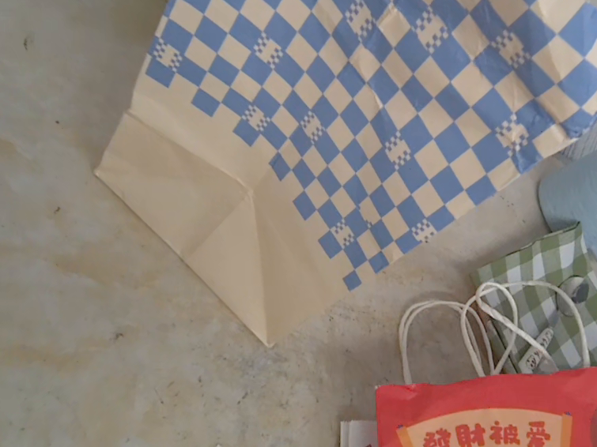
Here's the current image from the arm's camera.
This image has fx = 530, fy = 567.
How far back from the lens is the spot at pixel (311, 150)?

10.4 inches.

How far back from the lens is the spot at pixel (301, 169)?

10.9 inches.

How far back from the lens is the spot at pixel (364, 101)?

9.0 inches.

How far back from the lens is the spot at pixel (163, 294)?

13.2 inches.

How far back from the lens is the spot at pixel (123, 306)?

12.6 inches.

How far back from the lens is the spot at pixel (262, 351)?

13.9 inches.

